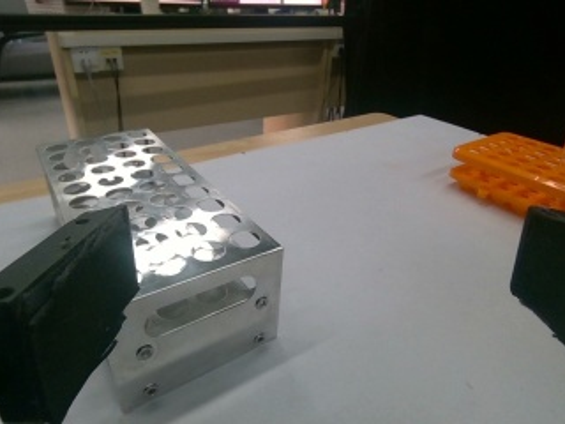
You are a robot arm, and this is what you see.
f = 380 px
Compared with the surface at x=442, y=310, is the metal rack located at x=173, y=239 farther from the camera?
no

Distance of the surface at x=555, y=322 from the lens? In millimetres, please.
79 mm

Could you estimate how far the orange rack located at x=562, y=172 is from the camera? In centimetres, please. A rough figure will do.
40 cm

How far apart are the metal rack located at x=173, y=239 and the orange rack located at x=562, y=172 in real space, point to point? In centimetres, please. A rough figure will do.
40 cm

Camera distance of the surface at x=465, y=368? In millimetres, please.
239 mm

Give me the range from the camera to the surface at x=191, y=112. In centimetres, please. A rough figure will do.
171 cm

